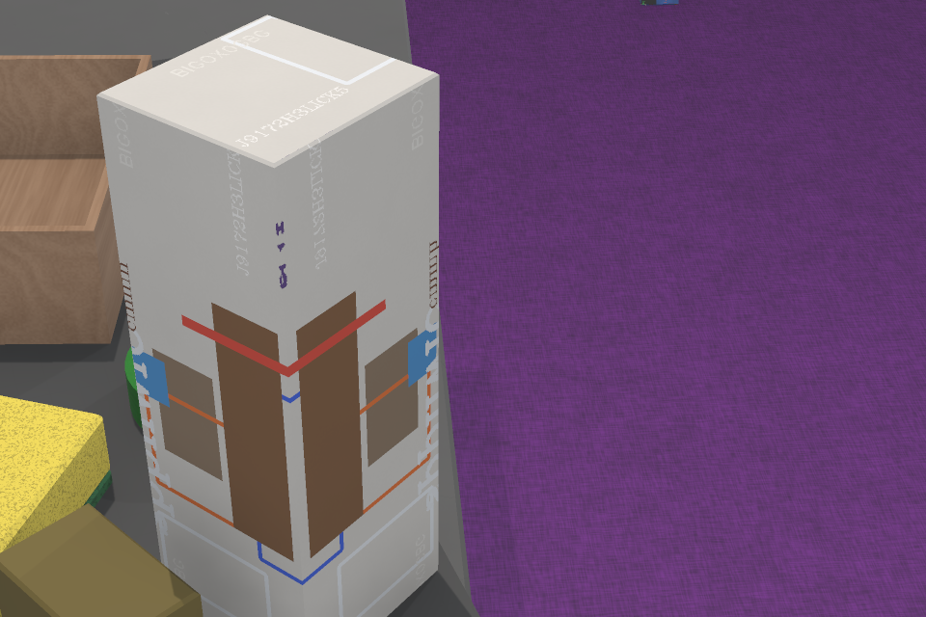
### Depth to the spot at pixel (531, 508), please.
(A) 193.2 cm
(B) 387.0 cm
A

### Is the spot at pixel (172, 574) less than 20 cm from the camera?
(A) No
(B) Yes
A

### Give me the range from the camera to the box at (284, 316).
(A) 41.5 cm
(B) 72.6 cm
A

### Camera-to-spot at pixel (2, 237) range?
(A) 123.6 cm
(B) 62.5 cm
B

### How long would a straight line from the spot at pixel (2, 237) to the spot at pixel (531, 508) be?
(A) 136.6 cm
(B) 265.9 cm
A

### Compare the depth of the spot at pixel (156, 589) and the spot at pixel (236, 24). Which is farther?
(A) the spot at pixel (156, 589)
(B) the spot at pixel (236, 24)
B

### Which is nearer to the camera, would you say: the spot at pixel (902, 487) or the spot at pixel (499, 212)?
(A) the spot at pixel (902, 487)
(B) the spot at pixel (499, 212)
A

